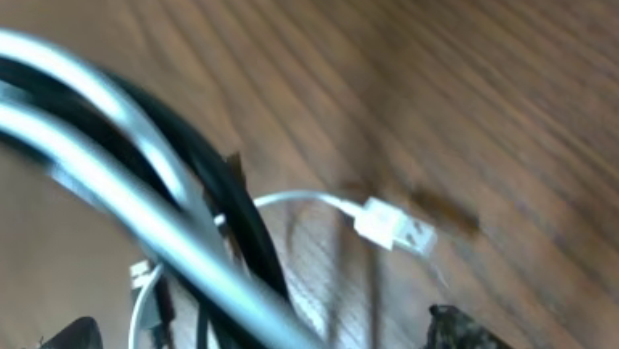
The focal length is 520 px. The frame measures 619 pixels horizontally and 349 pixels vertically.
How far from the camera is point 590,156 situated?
187 mm

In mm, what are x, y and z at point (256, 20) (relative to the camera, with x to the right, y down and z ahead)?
(-26, -74, 251)

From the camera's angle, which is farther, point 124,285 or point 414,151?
point 124,285

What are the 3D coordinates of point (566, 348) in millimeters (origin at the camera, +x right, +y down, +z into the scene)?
(85, 58, 182)

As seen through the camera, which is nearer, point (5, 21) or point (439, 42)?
point (439, 42)

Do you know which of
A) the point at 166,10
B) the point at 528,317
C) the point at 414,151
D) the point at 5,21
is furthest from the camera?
the point at 5,21

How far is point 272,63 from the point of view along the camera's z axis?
24.4 cm

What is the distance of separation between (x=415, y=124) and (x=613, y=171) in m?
0.068

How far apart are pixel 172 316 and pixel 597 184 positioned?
0.185 meters

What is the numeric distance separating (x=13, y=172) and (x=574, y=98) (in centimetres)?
30.4

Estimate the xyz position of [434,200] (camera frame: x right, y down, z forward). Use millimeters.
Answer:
(47, 10, 206)

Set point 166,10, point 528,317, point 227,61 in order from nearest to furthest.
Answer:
point 528,317
point 227,61
point 166,10

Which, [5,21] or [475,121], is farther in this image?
[5,21]

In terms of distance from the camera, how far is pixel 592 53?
0.628 feet

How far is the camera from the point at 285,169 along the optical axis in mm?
233

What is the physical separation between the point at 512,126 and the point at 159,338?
183mm

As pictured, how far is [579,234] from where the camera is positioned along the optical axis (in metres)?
0.185

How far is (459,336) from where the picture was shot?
0.088 m

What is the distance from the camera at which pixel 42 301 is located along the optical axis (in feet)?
0.936

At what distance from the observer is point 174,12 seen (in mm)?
273

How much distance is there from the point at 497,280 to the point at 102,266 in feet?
0.637

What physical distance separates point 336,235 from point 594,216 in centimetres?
9.1

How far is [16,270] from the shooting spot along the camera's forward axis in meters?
0.298
